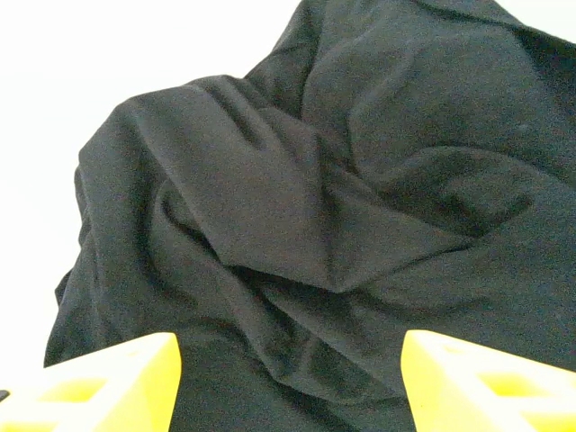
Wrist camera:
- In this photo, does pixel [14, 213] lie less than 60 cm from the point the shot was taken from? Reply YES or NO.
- YES
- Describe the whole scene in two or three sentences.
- A dark, wrinkled piece of fabric fills most of the view, with several folds bunched up near the middle. The surface around it is bright white, seen mostly at the upper left. Two bright yellow gripper fingers reach in from the lower left and lower right corners.
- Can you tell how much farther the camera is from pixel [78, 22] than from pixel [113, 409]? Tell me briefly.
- Close to 38.0 cm.
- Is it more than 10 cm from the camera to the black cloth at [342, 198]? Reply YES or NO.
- YES
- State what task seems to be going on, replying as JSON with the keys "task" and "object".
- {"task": "probably handling the fabric, perhaps to grasp, flatten or fold it", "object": "crumpled black cloth"}
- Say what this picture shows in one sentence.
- A crumpled black cloth lies on a white surface, with two yellow gripper fingers at the bottom edge of the view.
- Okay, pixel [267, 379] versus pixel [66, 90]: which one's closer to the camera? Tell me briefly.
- I'd say pixel [267, 379].
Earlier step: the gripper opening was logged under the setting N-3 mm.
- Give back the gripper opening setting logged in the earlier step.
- N-3 mm
